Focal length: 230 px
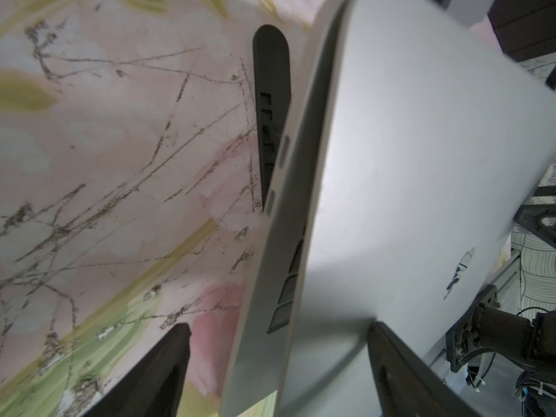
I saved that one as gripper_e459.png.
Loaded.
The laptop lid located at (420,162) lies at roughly 6.9 cm from the camera.
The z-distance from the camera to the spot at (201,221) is 15.2 cm.
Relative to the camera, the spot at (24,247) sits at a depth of 10.9 cm.
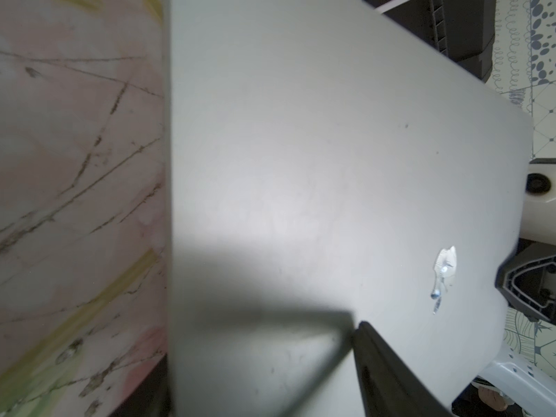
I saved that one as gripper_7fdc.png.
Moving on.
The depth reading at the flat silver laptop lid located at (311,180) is 7.2 cm.
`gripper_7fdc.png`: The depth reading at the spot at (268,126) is 6.1 cm.
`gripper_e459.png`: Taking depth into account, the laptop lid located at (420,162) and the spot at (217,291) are 13.9 cm apart.
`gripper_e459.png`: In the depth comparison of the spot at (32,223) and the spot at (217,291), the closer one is the spot at (32,223).
